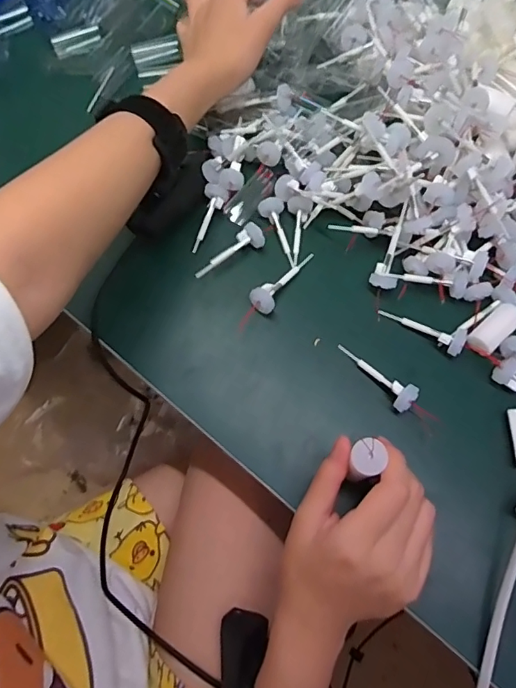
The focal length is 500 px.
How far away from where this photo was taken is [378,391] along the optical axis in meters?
0.365

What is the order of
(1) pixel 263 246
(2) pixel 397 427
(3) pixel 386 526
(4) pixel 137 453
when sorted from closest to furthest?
(3) pixel 386 526
(2) pixel 397 427
(1) pixel 263 246
(4) pixel 137 453

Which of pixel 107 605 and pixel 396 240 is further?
pixel 107 605

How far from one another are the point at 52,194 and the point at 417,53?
321 millimetres

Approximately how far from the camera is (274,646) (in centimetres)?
32.4

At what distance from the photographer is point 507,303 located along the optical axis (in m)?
0.370

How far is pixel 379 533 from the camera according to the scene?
279mm

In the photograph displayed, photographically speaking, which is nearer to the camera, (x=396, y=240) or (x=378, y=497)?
(x=378, y=497)

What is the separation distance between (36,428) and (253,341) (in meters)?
0.492

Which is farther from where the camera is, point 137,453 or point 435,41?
point 137,453

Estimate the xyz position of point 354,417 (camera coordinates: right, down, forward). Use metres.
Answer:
(0.070, 0.053, 0.359)

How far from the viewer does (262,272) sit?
407 millimetres

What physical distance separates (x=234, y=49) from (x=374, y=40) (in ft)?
0.391

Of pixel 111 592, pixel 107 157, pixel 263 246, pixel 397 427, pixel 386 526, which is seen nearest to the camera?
pixel 386 526

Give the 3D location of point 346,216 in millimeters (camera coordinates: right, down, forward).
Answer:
(74, -107, 415)

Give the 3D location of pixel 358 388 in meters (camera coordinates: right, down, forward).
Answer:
(0.074, 0.033, 0.366)

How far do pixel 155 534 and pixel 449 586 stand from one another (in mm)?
286

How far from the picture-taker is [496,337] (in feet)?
1.190

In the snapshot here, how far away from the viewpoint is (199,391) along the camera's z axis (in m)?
0.375

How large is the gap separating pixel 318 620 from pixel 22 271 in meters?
0.264

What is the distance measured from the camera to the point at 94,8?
511 mm

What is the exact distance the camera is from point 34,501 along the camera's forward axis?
40.73 inches

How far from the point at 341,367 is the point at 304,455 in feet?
0.236
